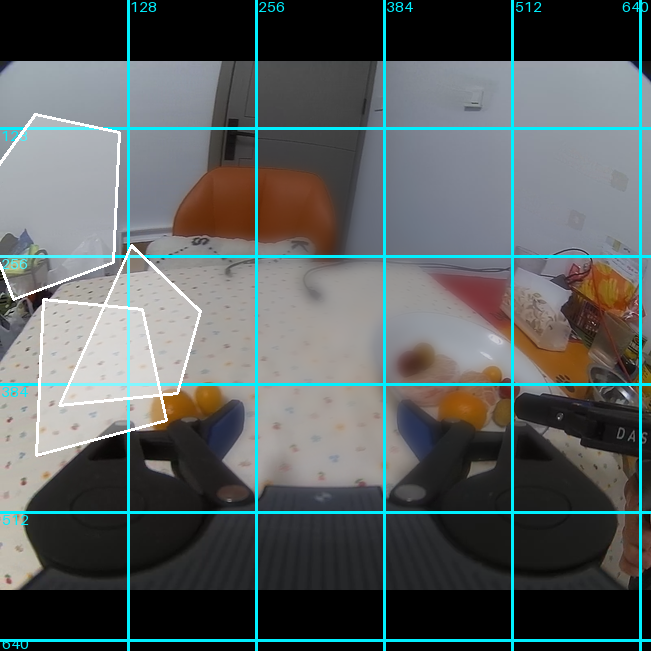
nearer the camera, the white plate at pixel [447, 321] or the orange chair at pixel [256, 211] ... the white plate
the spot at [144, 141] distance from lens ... 44 inches
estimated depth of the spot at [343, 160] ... 63 inches
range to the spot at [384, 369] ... 10 inches
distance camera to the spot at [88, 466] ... 2 inches
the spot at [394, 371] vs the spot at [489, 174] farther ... the spot at [489, 174]
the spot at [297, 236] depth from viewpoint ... 33 inches
